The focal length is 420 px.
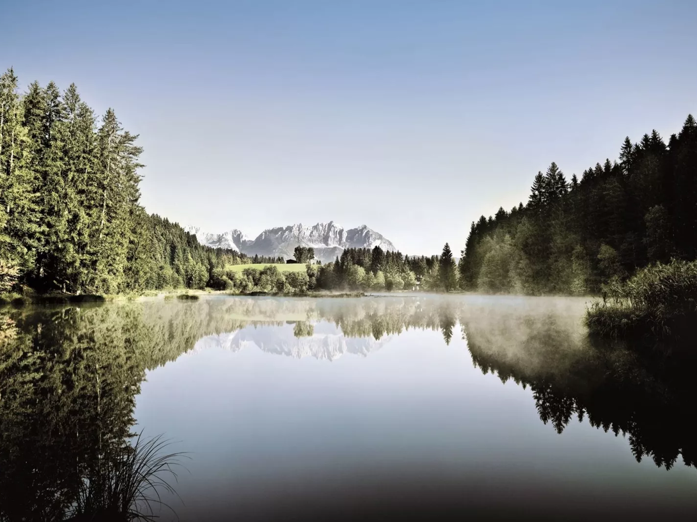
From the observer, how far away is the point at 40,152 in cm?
3885

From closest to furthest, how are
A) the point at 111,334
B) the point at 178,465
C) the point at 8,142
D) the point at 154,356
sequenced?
the point at 178,465 → the point at 154,356 → the point at 111,334 → the point at 8,142

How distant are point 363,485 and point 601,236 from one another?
185 ft

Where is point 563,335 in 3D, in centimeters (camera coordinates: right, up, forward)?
(1105, -383, 2142)

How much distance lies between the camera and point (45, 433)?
24.0 feet

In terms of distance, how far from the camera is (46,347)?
15.2 meters

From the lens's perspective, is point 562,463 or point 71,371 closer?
point 562,463

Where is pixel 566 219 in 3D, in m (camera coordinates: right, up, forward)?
(30.34, 5.72, 58.01)

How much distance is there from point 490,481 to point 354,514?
2.30 metres

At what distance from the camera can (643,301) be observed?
20.8 m

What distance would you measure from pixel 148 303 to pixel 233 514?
50.2 metres

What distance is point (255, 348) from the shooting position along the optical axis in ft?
63.6

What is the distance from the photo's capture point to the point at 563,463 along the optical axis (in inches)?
272

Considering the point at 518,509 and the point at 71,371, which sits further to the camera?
the point at 71,371

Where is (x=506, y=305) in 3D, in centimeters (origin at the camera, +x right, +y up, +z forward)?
(1874, -531, 4940)

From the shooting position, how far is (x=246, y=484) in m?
5.96

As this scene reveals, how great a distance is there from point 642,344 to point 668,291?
357cm

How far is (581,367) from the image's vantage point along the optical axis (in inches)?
544

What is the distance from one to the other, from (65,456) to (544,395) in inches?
409

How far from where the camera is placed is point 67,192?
3777 centimetres

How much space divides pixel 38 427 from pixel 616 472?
32.8 feet

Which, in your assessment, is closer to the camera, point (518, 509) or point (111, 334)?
point (518, 509)

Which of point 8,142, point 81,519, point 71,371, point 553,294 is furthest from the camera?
point 553,294
